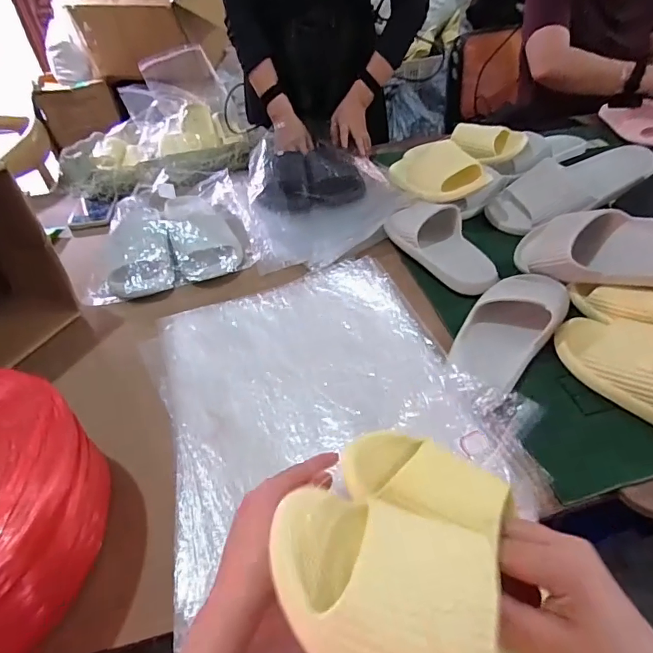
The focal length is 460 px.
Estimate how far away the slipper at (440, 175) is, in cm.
90.3
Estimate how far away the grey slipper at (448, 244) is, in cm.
76.4
